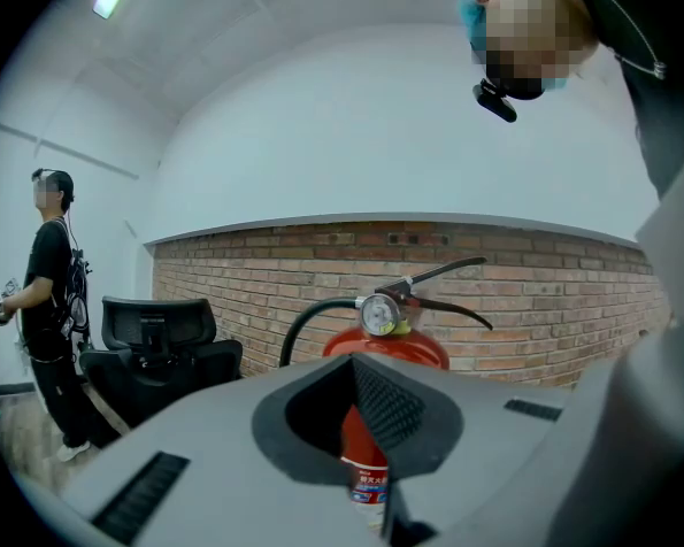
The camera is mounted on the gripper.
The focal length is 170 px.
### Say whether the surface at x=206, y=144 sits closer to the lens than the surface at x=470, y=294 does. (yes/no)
no

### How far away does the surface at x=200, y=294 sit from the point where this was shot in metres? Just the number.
0.980

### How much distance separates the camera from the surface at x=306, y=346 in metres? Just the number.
0.724

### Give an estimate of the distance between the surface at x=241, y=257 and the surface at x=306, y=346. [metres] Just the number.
0.574

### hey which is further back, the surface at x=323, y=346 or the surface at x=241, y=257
surface at x=241, y=257

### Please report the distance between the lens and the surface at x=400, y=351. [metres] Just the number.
0.141

